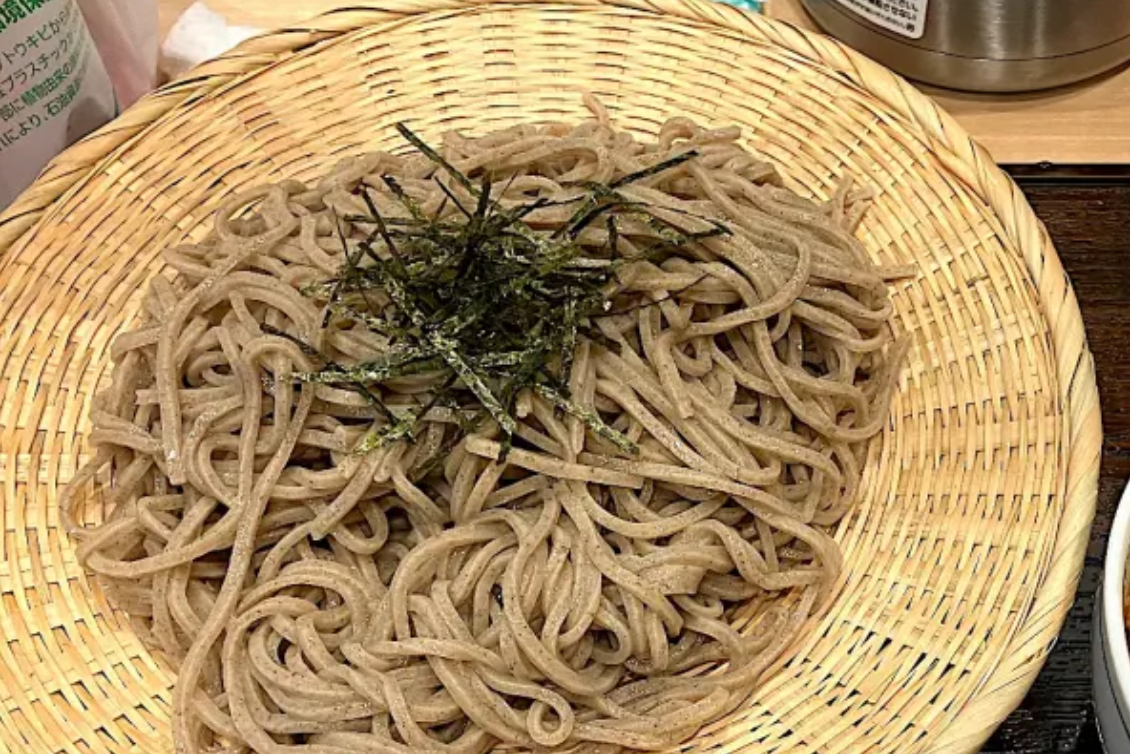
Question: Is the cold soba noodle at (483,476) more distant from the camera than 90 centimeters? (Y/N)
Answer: N.

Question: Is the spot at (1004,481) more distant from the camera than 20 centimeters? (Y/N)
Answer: Y.

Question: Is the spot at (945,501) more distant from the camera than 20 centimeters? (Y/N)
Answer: Y.

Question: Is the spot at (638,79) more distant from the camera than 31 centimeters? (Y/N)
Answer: Y.

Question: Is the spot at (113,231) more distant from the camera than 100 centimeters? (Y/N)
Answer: N.

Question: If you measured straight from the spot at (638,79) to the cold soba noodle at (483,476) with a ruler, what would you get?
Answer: 11.7 centimeters.

